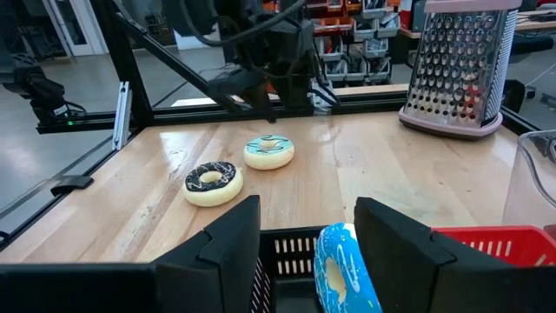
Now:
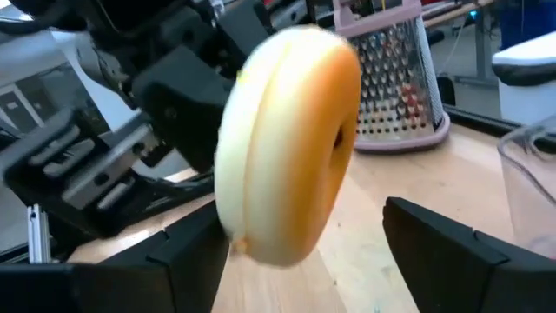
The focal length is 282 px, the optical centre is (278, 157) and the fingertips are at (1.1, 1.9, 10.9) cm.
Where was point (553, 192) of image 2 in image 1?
[552, 194]
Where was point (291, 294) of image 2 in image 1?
[308, 203]
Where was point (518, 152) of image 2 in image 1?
[533, 150]
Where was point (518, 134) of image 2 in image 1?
[537, 135]
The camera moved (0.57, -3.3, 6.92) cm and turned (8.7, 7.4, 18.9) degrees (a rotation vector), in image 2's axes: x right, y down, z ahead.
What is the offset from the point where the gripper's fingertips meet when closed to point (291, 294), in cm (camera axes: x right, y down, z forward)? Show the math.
Same point in image 1: (308, 203)
Lens distortion: small
Corrected for the turn = (308, 203) rotated by (-8.7, -7.4, -18.9) degrees = (293, 240)
Parallax in y = 240 − 294 = -54 px
Pixels from centre = 240 − 157 = 83 px
Depth = (focal length × move down − pixels from centre × move ahead) / parallax = (282 × (-3.3) − 83 × 6.92) / (-54) = (-930.6 − 574.36) / (-54) = -1504.96 / (-54) = 27.9 cm
Right of the camera = (x − centre x) × depth / focal length = (291 − 278) × 27.9 / 282 = 1.3 cm
Down from the camera = (y − centre y) × depth / focal length = (294 − 157) × 27.9 / 282 = 13.6 cm
Offset = (right, down, depth) − fingertips = (1.3, 13.6, 27.9) − (1.1, 1.9, 10.9) = (0.2, 11.7, 17.0) cm
Between the fingers? no
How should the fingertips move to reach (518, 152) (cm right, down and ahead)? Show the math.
Same point in image 1: (533, 150)
Lens distortion: small
Corrected for the turn = (533, 150) rotated by (-8.7, -7.4, -18.9) degrees = (464, 123)
Parallax in x = 464 − 518 = -54 px
Pixels from centre = 464 − 278 = 186 px
Depth = (focal length × move right − pixels from centre × move ahead) / parallax = (282 × 0.57 − 186 × 6.92) / (-54) = (160.74 − 1287.12) / (-54) = -1126.38 / (-54) = 20.9 cm
Right of the camera ≈ 18.0 cm
Down from the camera ≈ -0.4 cm
Offset = (right, down, depth) − fingertips = (18.0, -0.4, 20.9) − (1.1, 1.9, 10.9) = (16.9, -2.3, 10.0) cm
Between the fingers? no
